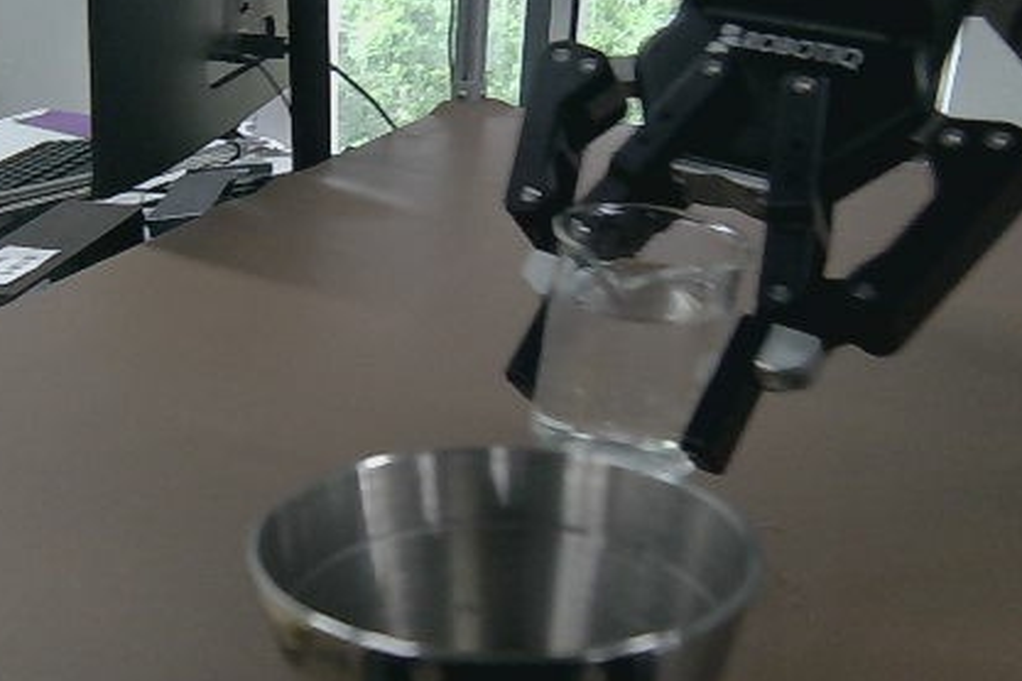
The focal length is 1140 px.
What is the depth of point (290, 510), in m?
0.222
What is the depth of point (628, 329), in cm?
28.3
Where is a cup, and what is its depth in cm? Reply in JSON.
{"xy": [506, 623], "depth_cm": 23.1}
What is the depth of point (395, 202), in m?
1.007
